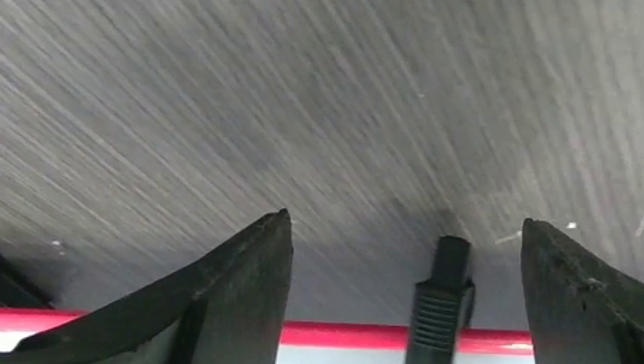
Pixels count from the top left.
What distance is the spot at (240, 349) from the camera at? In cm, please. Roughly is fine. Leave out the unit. 11
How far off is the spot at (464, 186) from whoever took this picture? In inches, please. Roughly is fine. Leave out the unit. 6
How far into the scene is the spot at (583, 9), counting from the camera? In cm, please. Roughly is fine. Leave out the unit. 11
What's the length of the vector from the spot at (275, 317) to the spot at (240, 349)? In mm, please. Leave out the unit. 25
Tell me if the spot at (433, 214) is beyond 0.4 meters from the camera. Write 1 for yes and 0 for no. 0
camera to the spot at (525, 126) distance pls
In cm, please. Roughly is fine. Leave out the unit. 14
